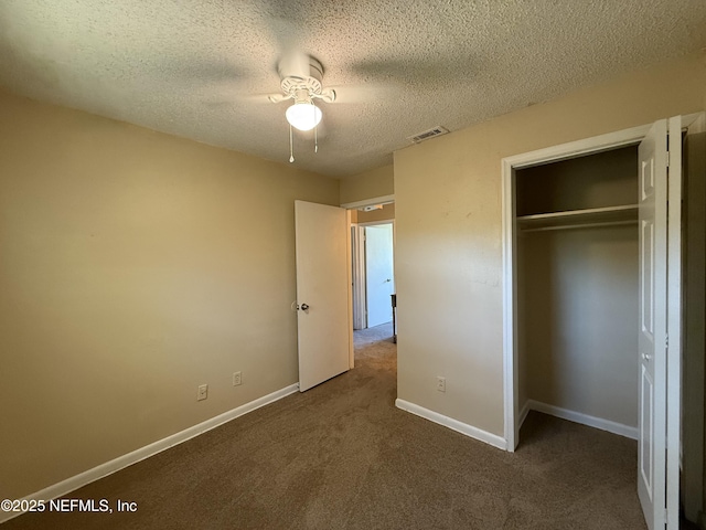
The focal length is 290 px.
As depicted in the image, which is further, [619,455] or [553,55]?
[619,455]

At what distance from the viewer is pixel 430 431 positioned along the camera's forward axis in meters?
2.34

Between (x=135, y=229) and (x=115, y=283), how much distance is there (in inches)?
15.7

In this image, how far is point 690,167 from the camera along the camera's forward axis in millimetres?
1451

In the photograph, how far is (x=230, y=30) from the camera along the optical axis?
1.23 m

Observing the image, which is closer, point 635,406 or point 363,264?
point 635,406

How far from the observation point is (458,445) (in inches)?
84.7

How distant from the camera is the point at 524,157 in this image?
196 centimetres

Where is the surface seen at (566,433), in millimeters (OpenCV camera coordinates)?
(1678, 1322, 2275)

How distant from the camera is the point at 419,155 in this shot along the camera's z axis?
249 centimetres

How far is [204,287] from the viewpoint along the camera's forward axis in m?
2.43

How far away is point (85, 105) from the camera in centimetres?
181

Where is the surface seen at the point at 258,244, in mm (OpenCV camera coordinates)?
(-915, -198, 2809)

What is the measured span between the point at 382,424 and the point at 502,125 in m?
2.50

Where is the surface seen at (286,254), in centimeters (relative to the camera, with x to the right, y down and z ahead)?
(-70, -11, 304)

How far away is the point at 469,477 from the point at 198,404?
2100 millimetres

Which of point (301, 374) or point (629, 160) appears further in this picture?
point (301, 374)

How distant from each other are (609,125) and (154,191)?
303 cm

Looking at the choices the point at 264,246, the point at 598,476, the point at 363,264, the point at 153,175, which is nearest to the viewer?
the point at 598,476

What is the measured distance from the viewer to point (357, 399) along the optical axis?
2893 mm

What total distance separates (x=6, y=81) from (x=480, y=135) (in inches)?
113

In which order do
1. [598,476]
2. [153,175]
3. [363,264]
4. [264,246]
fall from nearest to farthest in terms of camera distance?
[598,476] < [153,175] < [264,246] < [363,264]

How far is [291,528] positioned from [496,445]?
1.50 meters
